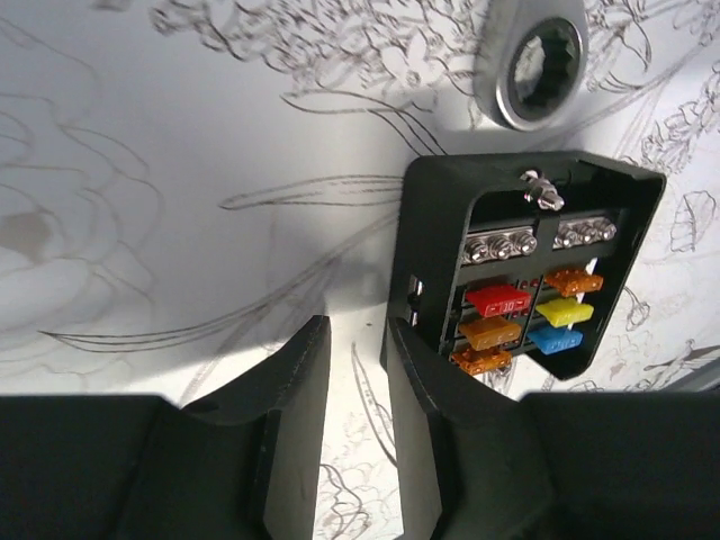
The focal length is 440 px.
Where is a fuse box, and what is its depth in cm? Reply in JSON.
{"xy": [501, 231], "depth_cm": 13.3}
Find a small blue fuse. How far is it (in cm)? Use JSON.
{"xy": [551, 340], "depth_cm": 15.9}
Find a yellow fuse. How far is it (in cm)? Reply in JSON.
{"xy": [564, 312], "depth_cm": 15.5}
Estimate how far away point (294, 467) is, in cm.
8.9
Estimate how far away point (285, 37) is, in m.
0.106
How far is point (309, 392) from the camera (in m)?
0.108
